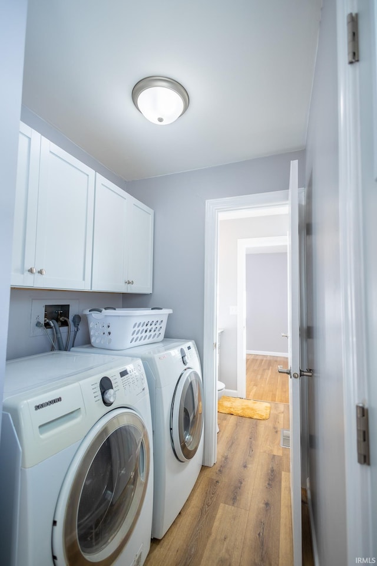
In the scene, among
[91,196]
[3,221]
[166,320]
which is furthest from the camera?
[166,320]

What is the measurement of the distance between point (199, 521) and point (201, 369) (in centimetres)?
91

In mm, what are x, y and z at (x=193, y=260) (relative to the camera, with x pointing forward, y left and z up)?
(2303, -42, 187)

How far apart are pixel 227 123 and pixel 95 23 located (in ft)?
2.94

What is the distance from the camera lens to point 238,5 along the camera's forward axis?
3.48 feet

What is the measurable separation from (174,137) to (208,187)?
20.8 inches

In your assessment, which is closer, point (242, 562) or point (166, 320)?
point (242, 562)

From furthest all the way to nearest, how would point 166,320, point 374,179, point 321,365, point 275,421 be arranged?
1. point 275,421
2. point 166,320
3. point 321,365
4. point 374,179

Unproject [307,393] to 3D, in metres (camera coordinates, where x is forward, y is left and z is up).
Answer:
(1.84, -0.80, -0.75)

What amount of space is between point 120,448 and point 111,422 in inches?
6.4

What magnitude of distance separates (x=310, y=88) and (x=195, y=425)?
2.13 metres

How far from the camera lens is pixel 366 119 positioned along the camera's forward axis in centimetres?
60

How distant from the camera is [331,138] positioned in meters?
0.88

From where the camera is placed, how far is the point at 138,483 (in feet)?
4.02

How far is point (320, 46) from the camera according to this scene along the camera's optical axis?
115 centimetres

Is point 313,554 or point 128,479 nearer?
point 128,479

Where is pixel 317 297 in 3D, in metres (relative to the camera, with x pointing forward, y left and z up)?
(1.25, -0.59, -0.07)

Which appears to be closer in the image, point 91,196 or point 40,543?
point 40,543

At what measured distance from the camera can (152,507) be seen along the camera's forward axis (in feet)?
4.66

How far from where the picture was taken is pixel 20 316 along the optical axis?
62.4 inches

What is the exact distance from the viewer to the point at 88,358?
1451 millimetres

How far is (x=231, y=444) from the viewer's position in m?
2.43

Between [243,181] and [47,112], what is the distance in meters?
1.43
